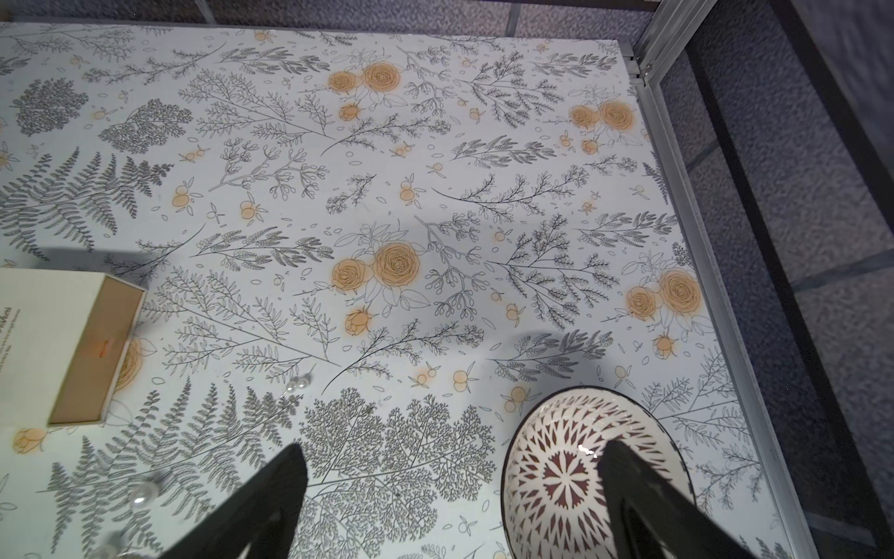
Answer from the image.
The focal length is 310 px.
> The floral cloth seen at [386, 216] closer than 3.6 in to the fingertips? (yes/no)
no
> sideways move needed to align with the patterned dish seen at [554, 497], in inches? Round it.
Something like 3 in to the right.
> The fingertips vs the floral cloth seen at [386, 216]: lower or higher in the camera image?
The fingertips are lower in the camera image.
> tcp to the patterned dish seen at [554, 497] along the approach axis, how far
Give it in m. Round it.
Around 0.07 m forward.
